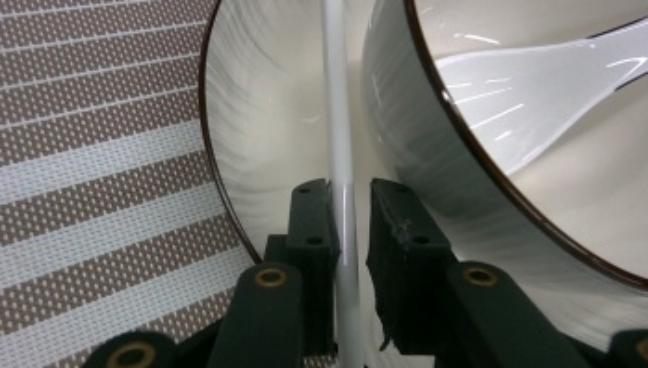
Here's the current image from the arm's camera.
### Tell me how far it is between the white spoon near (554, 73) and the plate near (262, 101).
9.4 centimetres

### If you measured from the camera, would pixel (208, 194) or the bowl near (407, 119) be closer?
The bowl near (407, 119)

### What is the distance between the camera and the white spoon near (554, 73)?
12.9 centimetres

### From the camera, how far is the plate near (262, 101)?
13.4 centimetres

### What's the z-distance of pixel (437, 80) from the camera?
7.7 centimetres

